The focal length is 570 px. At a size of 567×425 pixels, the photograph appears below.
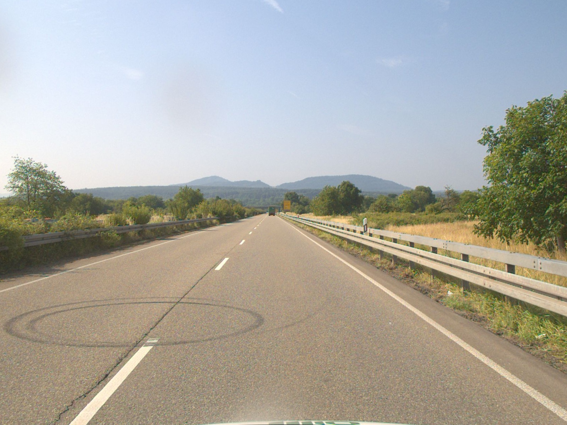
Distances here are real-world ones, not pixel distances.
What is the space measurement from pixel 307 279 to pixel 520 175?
13.9m

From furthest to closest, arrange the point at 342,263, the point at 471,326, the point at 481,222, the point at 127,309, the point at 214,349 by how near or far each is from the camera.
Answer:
the point at 481,222 > the point at 342,263 > the point at 127,309 > the point at 471,326 > the point at 214,349

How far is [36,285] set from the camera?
11843 millimetres

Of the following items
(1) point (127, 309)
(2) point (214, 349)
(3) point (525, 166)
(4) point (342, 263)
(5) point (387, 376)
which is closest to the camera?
(5) point (387, 376)

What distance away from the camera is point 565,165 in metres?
22.9

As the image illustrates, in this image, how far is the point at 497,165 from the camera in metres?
24.5

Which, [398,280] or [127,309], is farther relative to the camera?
[398,280]

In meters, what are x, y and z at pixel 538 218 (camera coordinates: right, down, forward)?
(10.19, 0.22, 22.87)

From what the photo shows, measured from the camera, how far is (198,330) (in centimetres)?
745

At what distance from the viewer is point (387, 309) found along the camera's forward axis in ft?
29.7

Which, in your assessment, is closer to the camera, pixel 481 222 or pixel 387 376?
pixel 387 376

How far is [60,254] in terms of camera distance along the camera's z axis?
18.5 meters

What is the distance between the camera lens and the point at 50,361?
19.4 ft

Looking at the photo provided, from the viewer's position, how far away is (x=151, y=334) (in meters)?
7.13

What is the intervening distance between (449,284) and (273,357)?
654 centimetres

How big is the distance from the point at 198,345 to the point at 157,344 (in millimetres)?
498

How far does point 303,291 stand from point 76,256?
1115 centimetres

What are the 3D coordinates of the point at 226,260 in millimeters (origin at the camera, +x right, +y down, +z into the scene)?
(-1767, 1417, 17787)

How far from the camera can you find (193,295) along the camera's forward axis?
1032 centimetres

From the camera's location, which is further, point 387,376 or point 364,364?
point 364,364

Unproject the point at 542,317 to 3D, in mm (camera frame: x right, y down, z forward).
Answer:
(3395, 1306, 7501)

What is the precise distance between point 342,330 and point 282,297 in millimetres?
2951

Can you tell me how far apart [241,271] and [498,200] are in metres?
13.7
